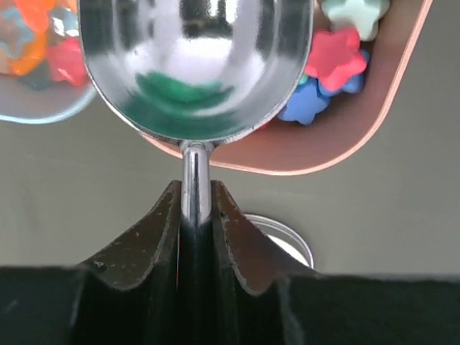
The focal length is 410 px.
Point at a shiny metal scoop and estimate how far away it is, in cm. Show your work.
Position in the image: (195, 57)
Opposite edges: (91, 75), (300, 75)
Apparent span = 300 - 91 = 209 px
Physical span ≈ 5.5 cm
Depth = focal length × physical span / apparent span = 410 × 5.5 / 209 = 10.8 cm
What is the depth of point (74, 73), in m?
0.17
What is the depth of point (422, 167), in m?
0.20
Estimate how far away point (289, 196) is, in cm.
22.1
